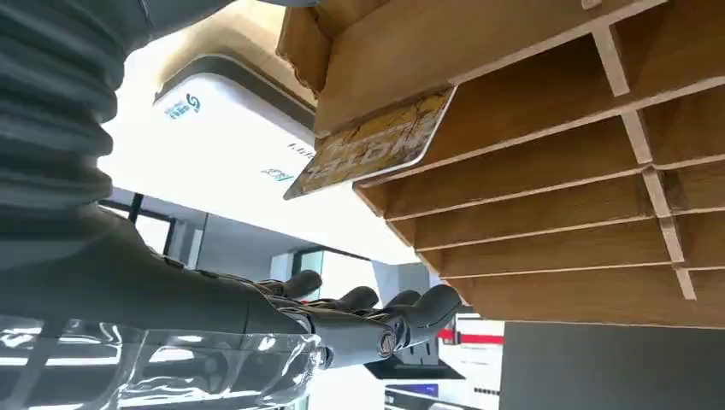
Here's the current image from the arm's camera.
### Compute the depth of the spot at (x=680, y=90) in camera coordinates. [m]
0.089

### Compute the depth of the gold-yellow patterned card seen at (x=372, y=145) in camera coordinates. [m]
0.110

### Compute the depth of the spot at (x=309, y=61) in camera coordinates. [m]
0.154

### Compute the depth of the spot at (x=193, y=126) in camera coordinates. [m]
0.245

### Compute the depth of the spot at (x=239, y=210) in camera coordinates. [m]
0.504

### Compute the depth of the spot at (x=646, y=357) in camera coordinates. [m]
0.234

